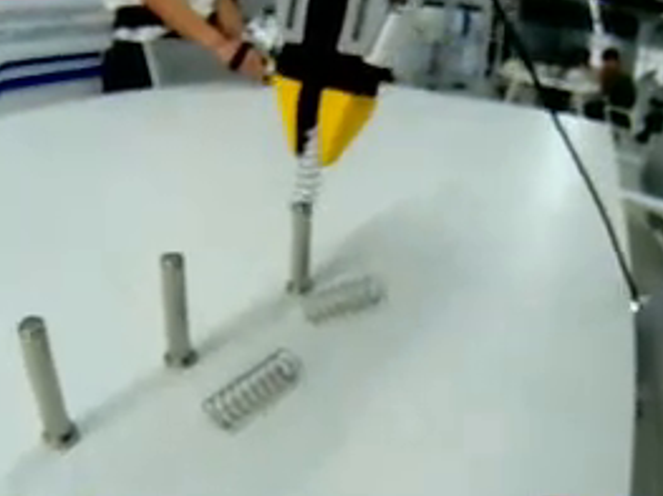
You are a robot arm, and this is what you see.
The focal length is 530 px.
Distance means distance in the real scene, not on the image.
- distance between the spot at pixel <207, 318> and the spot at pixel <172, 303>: 6.1 centimetres
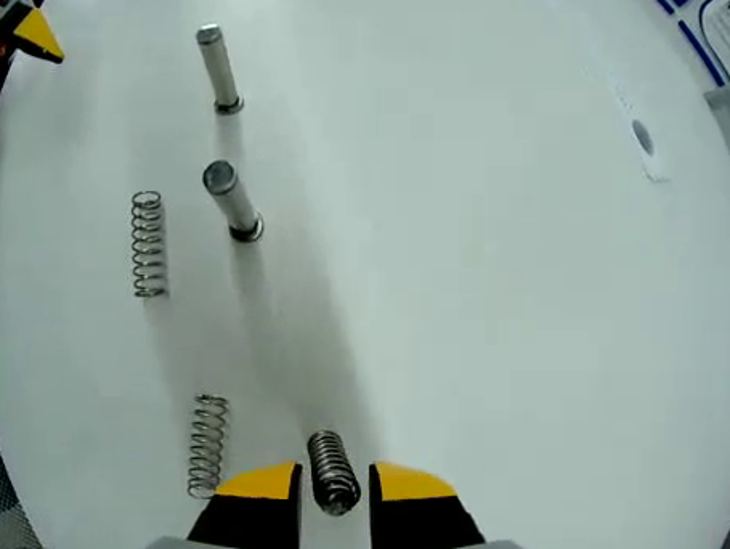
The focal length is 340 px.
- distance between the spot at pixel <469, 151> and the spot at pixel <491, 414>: 14.8 centimetres
